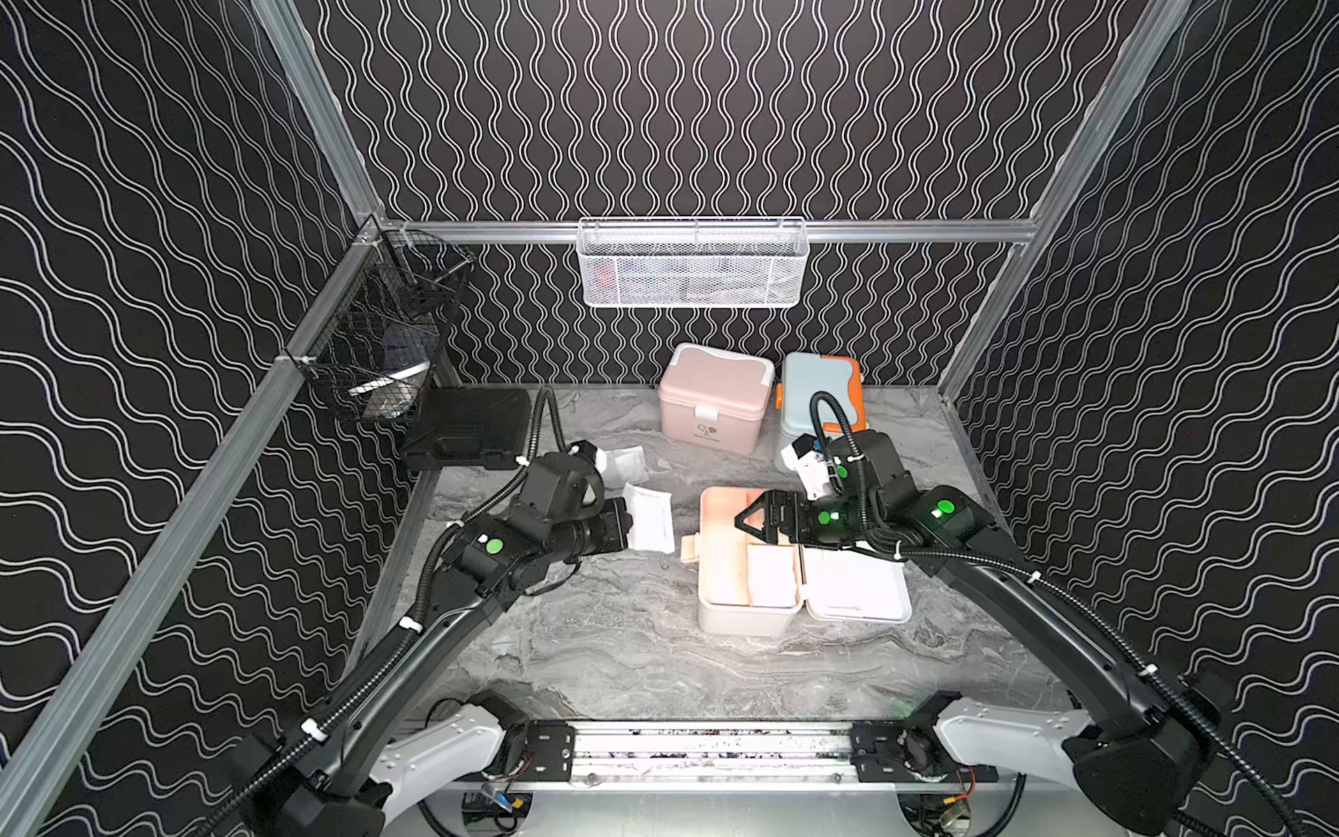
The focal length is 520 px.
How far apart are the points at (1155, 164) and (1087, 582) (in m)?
0.623
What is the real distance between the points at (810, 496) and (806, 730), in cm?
39.3
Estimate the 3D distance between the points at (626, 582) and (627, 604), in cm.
4.1
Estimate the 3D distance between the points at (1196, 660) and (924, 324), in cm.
72.4
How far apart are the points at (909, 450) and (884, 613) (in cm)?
45.0
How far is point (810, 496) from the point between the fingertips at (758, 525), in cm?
10.4
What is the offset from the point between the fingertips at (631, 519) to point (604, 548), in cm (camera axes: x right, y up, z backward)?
-2.5, -2.1, 9.8
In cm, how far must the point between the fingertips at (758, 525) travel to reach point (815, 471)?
11.8
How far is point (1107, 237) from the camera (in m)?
0.817
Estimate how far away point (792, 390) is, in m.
1.050
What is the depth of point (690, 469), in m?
1.087
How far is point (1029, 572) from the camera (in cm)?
46.0
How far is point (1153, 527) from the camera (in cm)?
71.0
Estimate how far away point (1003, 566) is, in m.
0.464
